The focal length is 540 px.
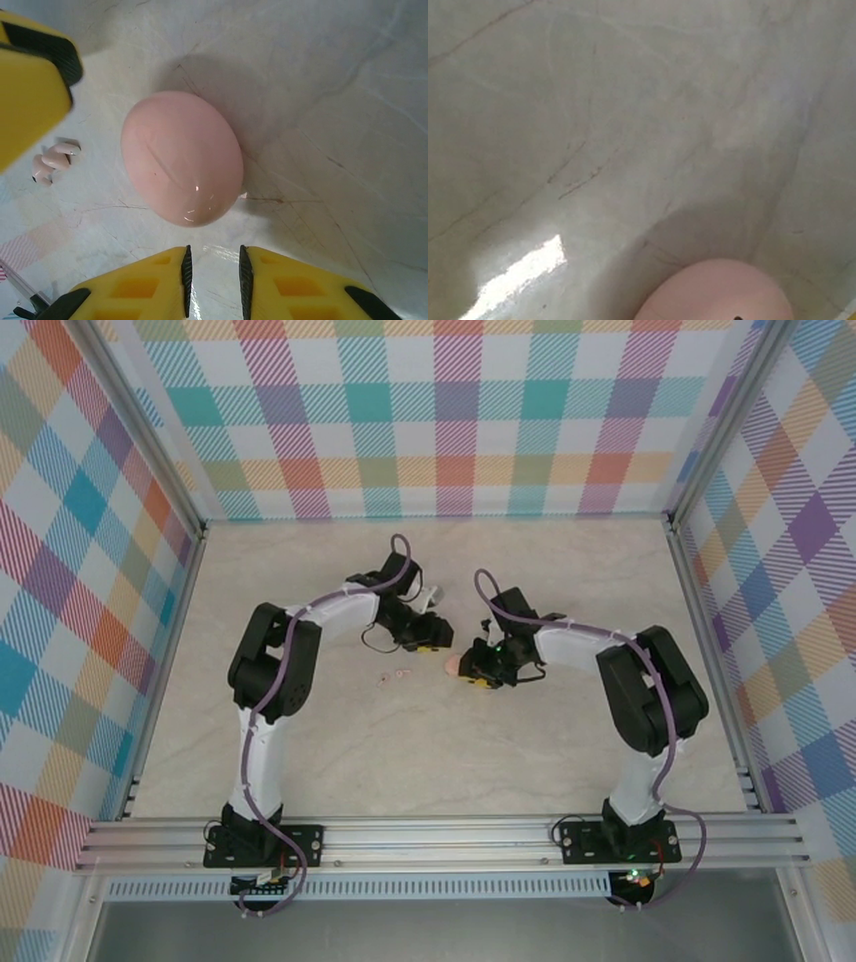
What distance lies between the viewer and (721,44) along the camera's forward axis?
127 mm

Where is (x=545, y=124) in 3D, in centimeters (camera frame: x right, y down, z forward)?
(-1.8, -0.7, 10.3)

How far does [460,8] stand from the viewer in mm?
88

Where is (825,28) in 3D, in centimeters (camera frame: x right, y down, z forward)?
(5.1, -3.7, 15.0)

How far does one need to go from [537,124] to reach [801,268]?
104 millimetres

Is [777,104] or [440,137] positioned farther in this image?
[777,104]

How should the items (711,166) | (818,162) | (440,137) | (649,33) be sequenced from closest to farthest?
(440,137), (649,33), (711,166), (818,162)

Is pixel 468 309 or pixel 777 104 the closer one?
pixel 468 309

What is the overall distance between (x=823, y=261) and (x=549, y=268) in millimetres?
102

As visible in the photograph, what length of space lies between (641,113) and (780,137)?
50mm

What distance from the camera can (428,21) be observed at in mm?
86

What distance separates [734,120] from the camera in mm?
135

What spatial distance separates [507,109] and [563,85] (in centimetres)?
1.2

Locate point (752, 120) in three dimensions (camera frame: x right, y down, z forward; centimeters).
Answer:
(2.9, -1.0, 14.0)

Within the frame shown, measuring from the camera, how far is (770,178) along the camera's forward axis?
150mm

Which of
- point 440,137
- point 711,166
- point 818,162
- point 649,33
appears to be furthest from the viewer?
point 818,162

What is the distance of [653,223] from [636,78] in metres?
0.04

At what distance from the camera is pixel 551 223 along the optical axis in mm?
108

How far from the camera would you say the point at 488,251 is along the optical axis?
10.1cm

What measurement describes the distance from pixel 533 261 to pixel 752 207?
0.07 metres

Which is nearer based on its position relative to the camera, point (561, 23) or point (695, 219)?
point (561, 23)

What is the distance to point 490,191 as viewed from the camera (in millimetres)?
99

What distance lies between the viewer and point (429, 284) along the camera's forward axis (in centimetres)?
9.5
